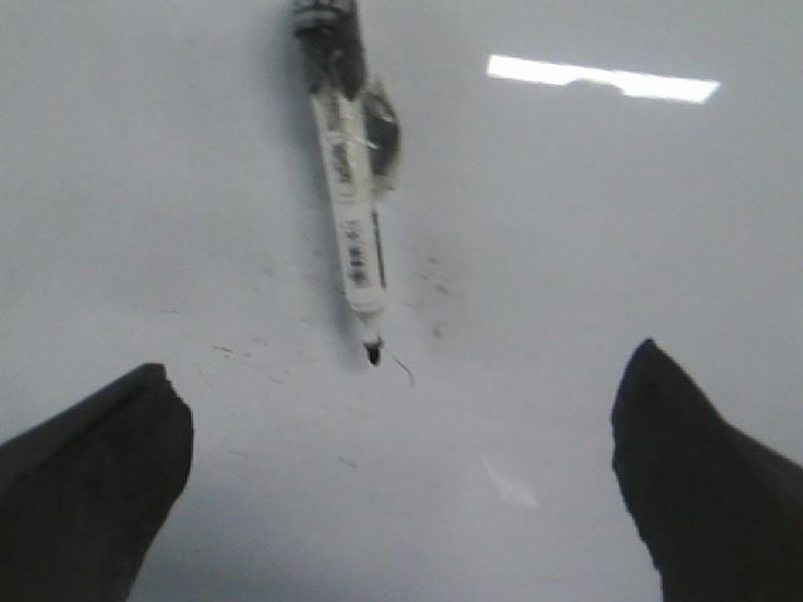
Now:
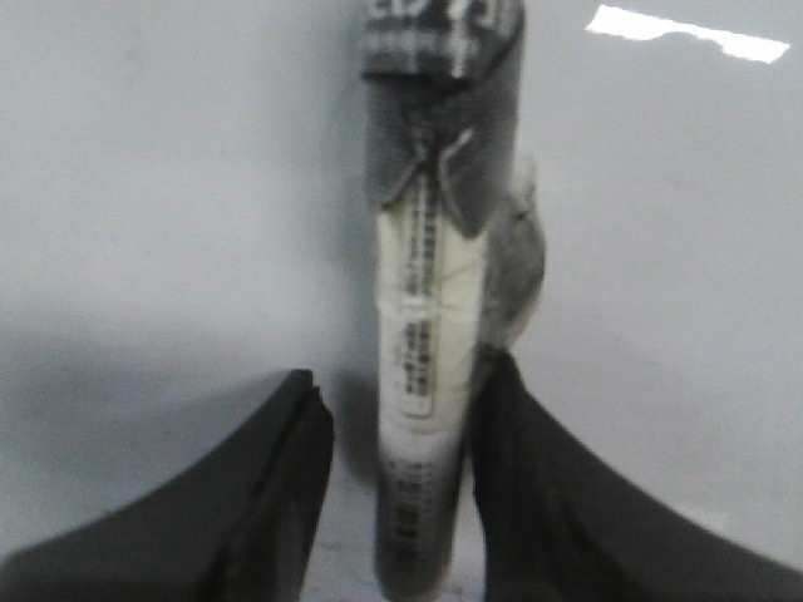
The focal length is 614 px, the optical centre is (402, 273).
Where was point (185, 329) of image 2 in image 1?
[222, 189]
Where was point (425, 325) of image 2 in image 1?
[341, 145]
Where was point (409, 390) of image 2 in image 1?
[341, 181]
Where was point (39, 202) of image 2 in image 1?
[145, 121]
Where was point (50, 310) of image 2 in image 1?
[147, 184]
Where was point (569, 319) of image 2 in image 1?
[421, 167]
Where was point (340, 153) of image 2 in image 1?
[301, 86]
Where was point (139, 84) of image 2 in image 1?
[201, 56]
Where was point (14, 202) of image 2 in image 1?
[131, 122]
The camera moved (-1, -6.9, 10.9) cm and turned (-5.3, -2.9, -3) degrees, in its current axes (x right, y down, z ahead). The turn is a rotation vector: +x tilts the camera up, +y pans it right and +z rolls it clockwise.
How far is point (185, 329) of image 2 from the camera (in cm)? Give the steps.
Match in image 1: (222, 189)
Lens distortion: small
Corrected for the turn = (222, 189) rotated by (5.3, 2.9, 3) degrees = (259, 123)
Disparity in y = 123 - 329 = -206 px
Pixels from centre = 123 - 273 = -150 px
Depth = (focal length · move down - pixels from centre · move ahead) / disparity = (614 · (-6.9) - (-150) · 10.9) / (-206) = (-4236.6 - (-1635)) / (-206) = -2601.6 / (-206) = 12.6 cm
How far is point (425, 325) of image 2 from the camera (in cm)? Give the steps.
Match in image 1: (341, 145)
Lens distortion: small
Corrected for the turn = (341, 145) rotated by (5.3, 2.9, 3) degrees = (380, 83)
Disparity in y = 83 - 325 = -242 px
Pixels from centre = 83 - 273 = -190 px
Depth = (focal length · move down - pixels from centre · move ahead) / disparity = (614 · (-6.9) - (-190) · 10.9) / (-242) = (-4236.6 - (-2071)) / (-242) = -2165.6 / (-242) = 8.9 cm
